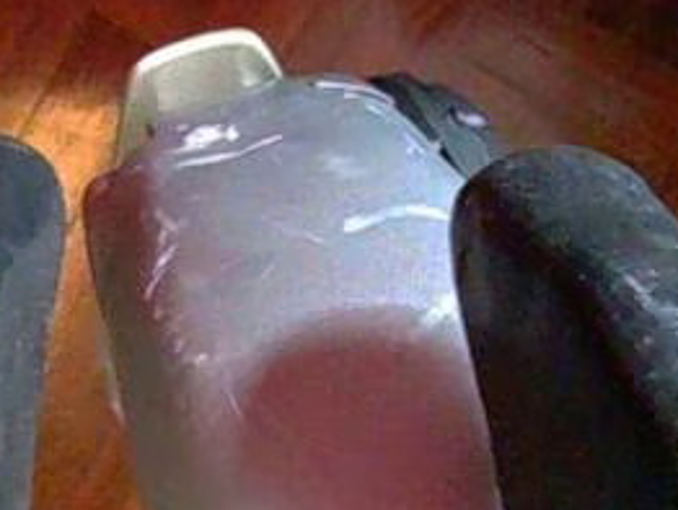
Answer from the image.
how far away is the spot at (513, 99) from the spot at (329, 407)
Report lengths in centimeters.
The distance is about 47.7 centimeters.
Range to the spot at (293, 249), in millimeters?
That's 139 millimeters.
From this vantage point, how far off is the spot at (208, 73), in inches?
Depth: 8.9 inches.
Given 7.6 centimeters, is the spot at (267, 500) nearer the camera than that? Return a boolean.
False
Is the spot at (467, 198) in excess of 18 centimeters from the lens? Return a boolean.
False
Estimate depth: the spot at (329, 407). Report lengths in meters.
Close to 0.118 meters.
